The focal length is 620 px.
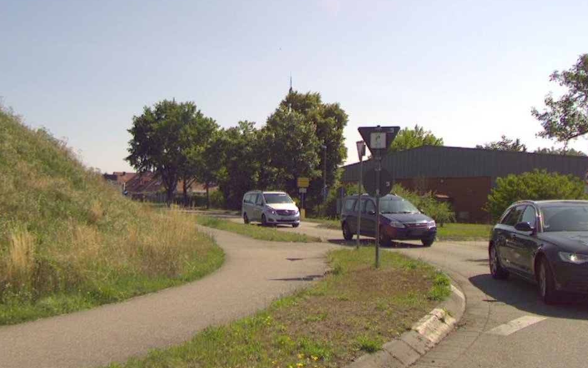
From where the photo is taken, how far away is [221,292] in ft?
31.1

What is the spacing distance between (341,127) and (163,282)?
160 ft

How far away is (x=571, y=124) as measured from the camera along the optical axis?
61.7ft

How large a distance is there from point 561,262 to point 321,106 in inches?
2063

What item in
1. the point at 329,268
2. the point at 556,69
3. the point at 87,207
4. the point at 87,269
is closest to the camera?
the point at 87,269

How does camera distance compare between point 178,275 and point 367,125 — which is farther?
point 367,125

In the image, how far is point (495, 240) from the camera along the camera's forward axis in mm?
12994

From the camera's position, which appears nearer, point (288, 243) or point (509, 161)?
point (288, 243)

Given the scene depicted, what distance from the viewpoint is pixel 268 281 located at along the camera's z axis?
427 inches

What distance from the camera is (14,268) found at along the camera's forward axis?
785 cm

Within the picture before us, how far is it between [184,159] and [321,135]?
79.9 feet

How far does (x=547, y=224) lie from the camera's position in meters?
10.5

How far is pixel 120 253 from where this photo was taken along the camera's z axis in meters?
10.2

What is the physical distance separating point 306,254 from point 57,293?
894cm

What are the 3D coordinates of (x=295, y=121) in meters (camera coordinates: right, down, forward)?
(-0.05, -4.77, 50.11)

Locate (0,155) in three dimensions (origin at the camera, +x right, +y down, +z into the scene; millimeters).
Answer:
(-6474, -605, 12906)

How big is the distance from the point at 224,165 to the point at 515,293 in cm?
5089

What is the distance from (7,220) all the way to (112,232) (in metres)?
3.09

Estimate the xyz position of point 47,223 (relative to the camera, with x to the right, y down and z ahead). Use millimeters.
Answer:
(-4786, 751, 11472)

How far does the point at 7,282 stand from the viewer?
7.68 meters

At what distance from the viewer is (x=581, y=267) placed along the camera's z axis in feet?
29.8

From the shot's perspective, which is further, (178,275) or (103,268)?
(178,275)

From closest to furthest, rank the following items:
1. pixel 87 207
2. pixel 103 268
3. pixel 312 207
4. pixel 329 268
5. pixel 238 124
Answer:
pixel 103 268 → pixel 329 268 → pixel 87 207 → pixel 312 207 → pixel 238 124
